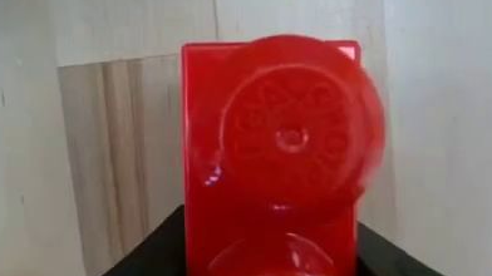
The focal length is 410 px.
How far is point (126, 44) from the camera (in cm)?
10.5
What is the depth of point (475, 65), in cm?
10.6
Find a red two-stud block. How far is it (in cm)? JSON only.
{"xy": [284, 112], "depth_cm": 6.0}
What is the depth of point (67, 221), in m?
0.111
